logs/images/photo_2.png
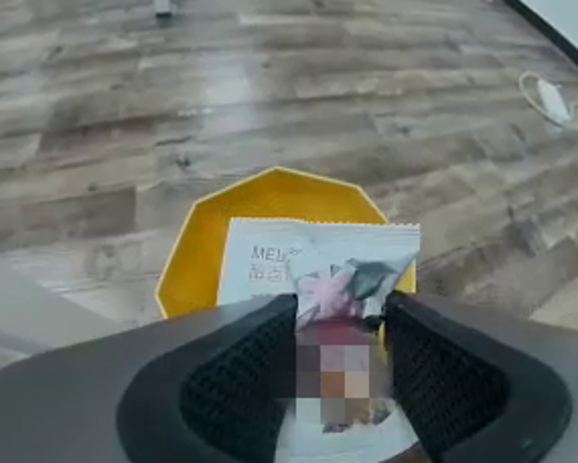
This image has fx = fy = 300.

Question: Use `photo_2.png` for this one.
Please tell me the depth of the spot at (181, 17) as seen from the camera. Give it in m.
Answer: 0.905

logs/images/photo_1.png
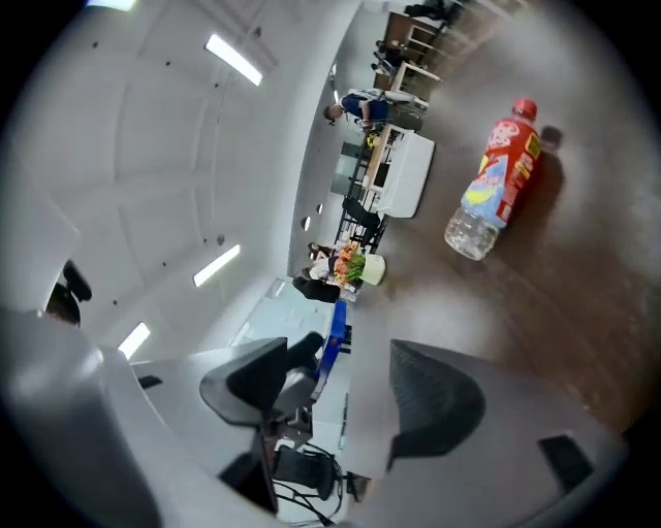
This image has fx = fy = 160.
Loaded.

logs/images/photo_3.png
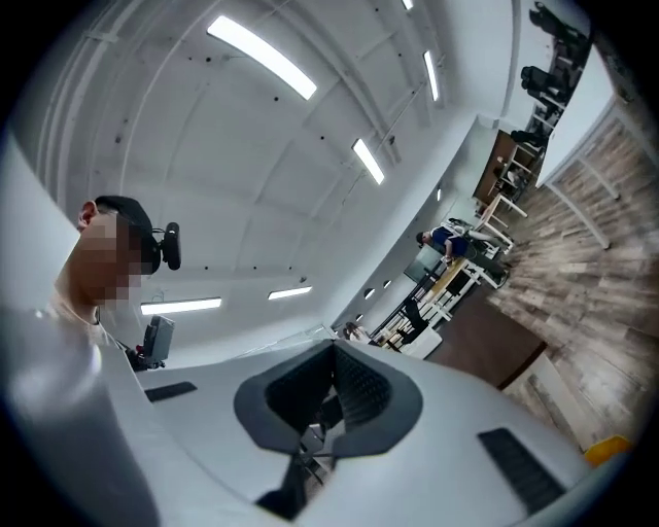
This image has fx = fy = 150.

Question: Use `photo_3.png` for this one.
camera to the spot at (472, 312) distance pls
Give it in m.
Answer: 0.701

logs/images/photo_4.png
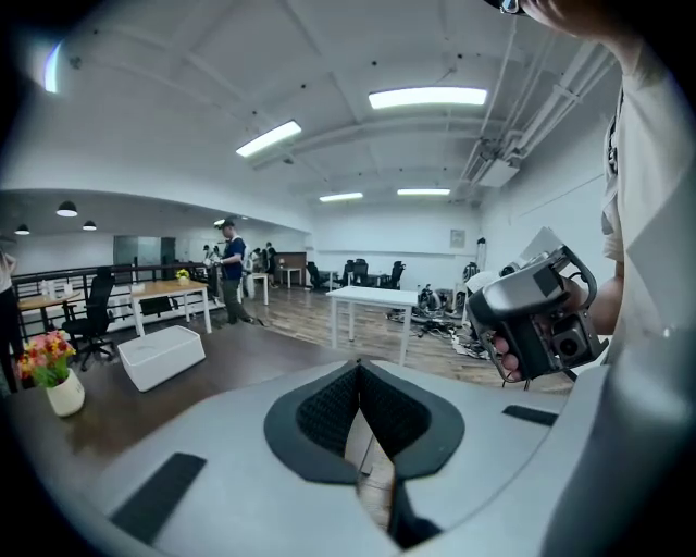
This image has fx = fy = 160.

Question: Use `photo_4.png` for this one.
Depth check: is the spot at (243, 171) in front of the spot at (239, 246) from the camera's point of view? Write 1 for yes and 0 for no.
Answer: 0

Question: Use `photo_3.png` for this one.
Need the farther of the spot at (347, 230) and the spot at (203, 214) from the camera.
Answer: spot at (347, 230)

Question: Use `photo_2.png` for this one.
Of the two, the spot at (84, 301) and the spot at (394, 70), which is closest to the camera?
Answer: spot at (84, 301)

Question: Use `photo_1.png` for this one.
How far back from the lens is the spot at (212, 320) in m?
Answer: 2.774

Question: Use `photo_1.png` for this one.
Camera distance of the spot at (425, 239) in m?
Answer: 0.348

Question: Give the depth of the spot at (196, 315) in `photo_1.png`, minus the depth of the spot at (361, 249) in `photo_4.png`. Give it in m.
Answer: -3.132

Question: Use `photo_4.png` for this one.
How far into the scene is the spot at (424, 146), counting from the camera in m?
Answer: 2.695

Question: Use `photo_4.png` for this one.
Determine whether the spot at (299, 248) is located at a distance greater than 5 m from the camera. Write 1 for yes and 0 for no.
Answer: 1

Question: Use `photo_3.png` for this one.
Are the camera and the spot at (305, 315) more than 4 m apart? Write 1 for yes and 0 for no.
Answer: 1

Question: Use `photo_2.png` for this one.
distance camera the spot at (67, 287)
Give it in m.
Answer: 0.533

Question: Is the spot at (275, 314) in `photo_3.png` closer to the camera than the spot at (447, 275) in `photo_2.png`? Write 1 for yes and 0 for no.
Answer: 0

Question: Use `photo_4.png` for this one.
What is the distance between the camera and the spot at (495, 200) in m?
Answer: 3.218

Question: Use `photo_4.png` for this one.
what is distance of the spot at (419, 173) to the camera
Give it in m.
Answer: 3.711

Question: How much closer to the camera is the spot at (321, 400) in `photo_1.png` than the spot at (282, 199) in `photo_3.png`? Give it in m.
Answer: 0.853

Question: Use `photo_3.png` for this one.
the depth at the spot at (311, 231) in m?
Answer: 3.974

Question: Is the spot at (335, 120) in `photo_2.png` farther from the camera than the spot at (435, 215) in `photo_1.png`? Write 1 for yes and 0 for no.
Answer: 1

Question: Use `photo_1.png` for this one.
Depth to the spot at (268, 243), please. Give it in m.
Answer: 4.181

